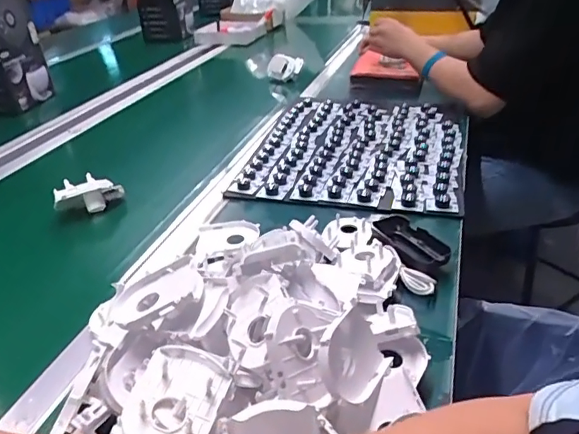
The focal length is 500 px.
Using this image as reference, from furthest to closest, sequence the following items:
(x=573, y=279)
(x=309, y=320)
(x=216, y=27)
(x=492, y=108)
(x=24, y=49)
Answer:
1. (x=216, y=27)
2. (x=573, y=279)
3. (x=24, y=49)
4. (x=492, y=108)
5. (x=309, y=320)

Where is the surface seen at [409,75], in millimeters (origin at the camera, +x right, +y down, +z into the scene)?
(260, -308, 1094)

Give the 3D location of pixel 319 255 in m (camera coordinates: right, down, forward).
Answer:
(0.034, 0.043, 0.573)

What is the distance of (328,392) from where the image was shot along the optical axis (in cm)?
39.1

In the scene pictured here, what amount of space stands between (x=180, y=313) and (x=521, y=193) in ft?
2.911

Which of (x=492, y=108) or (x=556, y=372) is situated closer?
(x=556, y=372)

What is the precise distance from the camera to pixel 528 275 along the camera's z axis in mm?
1348

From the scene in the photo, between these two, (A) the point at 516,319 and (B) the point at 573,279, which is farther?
(B) the point at 573,279

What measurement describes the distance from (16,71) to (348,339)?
104.8cm

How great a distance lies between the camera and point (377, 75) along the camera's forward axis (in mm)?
1153

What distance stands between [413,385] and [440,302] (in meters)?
0.160

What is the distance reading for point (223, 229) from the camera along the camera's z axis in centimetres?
66.9

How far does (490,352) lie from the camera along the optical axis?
29.62 inches

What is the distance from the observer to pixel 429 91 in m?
1.007

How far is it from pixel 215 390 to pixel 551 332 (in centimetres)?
55.5

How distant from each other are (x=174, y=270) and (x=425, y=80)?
0.759 m

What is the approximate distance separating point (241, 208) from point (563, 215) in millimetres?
771

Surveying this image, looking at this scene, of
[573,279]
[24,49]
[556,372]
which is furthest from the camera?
[573,279]

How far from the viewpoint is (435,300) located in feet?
1.839

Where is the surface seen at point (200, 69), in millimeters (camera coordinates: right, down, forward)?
(-279, -464, 1580)

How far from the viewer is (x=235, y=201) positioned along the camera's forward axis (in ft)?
2.520

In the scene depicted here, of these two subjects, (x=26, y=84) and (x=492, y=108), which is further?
(x=26, y=84)

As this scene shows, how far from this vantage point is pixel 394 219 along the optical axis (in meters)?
0.677
